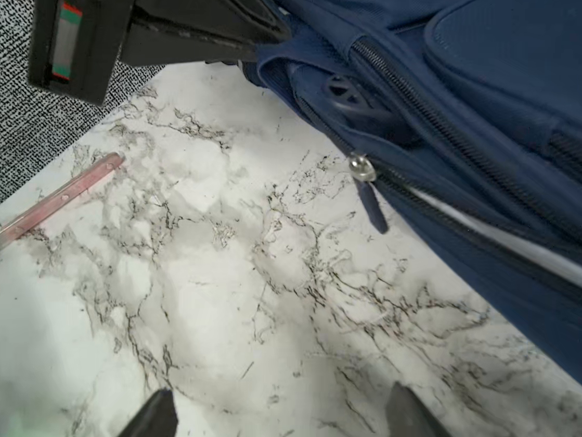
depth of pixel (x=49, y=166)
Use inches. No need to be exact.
I'd estimate 15 inches.
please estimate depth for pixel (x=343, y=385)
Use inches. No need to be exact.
I'd say 7 inches.
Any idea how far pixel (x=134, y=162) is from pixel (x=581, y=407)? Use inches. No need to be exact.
14 inches or so.
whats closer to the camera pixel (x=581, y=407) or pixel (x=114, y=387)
Should be pixel (x=581, y=407).
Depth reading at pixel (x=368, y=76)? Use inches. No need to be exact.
6 inches.
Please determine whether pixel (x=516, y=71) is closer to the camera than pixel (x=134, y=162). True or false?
True
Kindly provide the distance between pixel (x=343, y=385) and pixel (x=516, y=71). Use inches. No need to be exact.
Somewhere around 6 inches.
